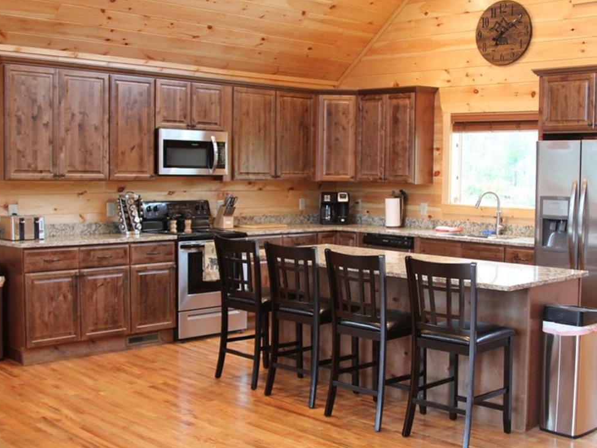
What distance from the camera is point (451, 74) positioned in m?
7.37

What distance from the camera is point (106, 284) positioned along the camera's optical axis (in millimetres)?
6146

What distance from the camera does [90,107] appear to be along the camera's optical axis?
6.30 m

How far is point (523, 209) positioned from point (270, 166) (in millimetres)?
2433

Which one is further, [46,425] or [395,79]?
[395,79]

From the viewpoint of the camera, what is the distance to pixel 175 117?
6.83 m

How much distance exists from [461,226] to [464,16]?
6.45 ft

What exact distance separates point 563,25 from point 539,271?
285 cm

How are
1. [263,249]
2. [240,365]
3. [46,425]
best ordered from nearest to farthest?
[46,425] → [240,365] → [263,249]

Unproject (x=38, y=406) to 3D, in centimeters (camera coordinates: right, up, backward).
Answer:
(-160, -113, -482)

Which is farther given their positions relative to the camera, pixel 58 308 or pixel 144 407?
pixel 58 308

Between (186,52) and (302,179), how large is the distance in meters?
1.73

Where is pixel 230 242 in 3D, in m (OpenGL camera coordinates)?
(-0.45, -0.12, -5.11)

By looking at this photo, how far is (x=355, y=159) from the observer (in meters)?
7.84

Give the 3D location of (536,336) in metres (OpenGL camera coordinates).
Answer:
(1.35, -0.63, -4.35)

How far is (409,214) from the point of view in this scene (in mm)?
7810

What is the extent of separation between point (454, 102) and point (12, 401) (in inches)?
184

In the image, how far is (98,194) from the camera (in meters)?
6.70

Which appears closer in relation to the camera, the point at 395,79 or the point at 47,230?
the point at 47,230

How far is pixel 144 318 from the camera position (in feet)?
20.9

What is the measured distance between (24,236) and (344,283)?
267 cm

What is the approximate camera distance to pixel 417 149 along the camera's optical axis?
24.3ft

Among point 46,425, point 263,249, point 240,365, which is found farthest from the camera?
point 263,249
